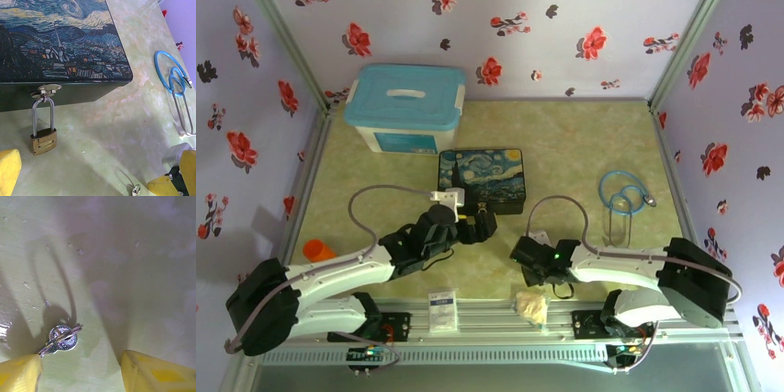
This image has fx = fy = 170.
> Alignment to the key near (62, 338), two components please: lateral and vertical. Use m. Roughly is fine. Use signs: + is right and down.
-0.01, -0.01
